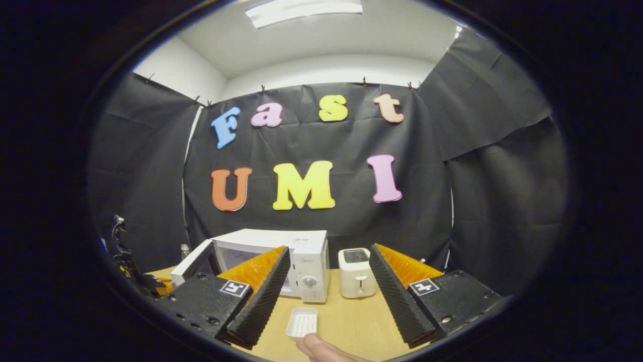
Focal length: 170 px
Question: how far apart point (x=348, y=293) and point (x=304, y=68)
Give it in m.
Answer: 1.950

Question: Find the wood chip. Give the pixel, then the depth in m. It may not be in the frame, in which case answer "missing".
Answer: missing

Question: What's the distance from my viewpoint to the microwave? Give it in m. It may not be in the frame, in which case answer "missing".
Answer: 0.417

